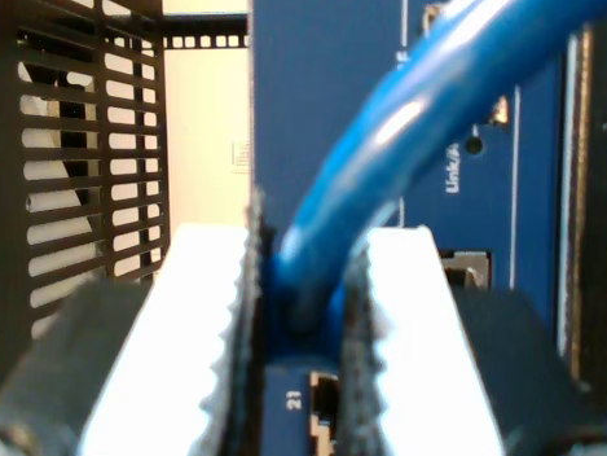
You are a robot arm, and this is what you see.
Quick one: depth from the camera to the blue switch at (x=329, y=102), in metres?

About 0.109 m.

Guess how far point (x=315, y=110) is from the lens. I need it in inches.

I'd estimate 4.3 in.

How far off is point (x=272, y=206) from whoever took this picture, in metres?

0.112 m, roughly.

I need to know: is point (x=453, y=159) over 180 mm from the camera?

no

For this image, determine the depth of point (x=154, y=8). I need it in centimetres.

Close to 48.5 cm.

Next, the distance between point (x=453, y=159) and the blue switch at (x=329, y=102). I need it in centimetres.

roughly 1.9 cm

